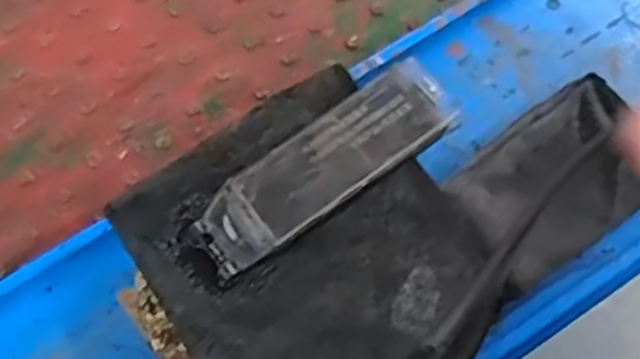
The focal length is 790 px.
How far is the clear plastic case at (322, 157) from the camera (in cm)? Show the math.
Opposite edges: (199, 248), (436, 85)
Actual size ~ 15.1 cm
Size in pixels = sqrt((436 - 199)**2 + (248 - 85)**2) = 288 px
Depth = focal length * actual size / size in pixels = 790 * 15.1 / 288 = 41.4 cm
